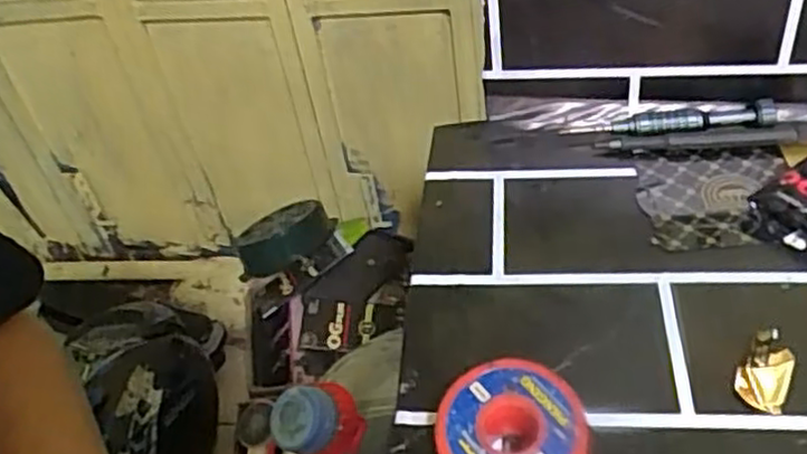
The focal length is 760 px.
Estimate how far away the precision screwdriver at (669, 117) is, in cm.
41.3
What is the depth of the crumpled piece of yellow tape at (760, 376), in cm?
30.6
